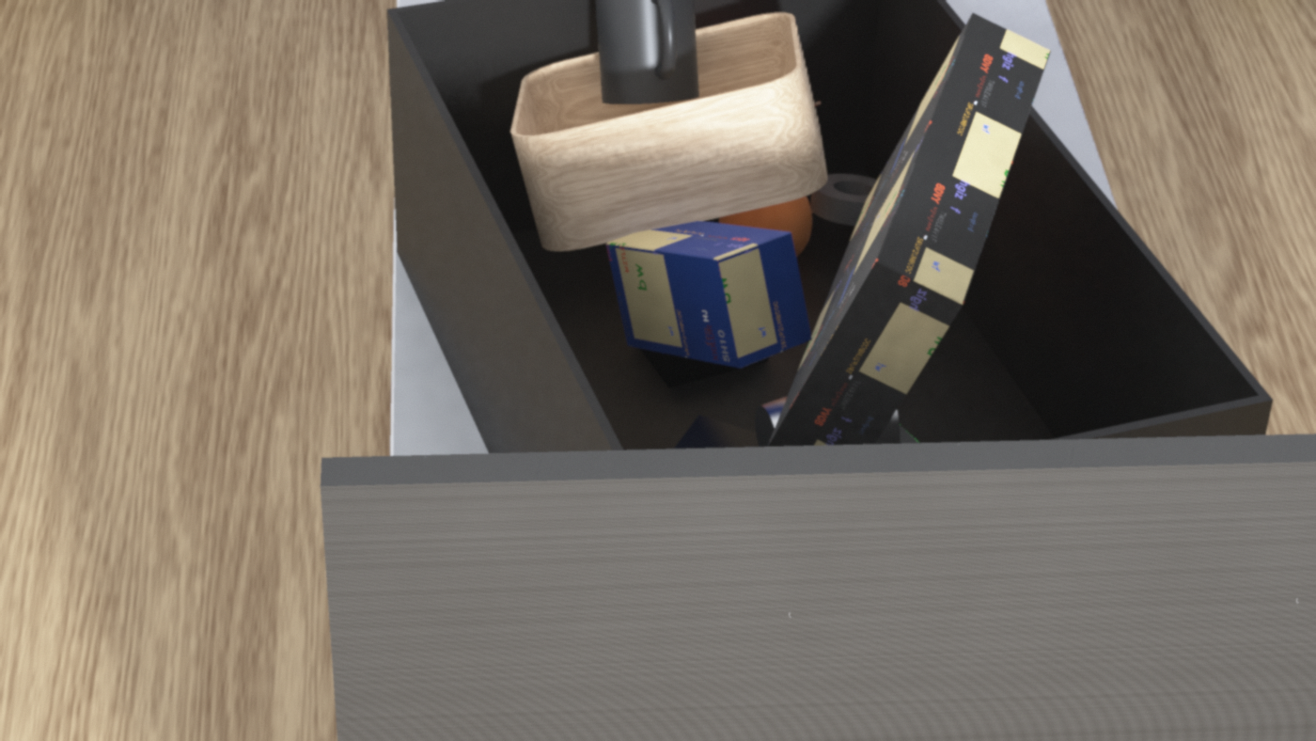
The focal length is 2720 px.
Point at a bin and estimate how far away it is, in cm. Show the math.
Pixel: (670, 143)
Edge pixels: (521, 165), (812, 99)
Apparent size = √((812 − 521)² + (165 − 99)²) = 298 px
Actual size ≈ 20.5 cm
Distance from the camera = focal length × actual size ÷ apparent size = 2720 × 20.5 ÷ 298 = 187.1 cm
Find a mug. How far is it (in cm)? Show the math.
Pixel: (647, 51)
Edge pixels: (599, 53), (696, 47)
Apparent size = √((696 − 599)² + (53 − 47)²) = 97 px
Actual size ≈ 7.1 cm
Distance from the camera = focal length × actual size ÷ apparent size = 2720 × 7.1 ÷ 97 = 199.1 cm
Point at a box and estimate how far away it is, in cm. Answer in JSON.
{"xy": [915, 243], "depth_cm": 163.7}
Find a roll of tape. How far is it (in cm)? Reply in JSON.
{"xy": [842, 197], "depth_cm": 207.0}
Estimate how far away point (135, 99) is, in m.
3.543
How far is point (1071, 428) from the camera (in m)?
1.938
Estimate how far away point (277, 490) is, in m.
2.946
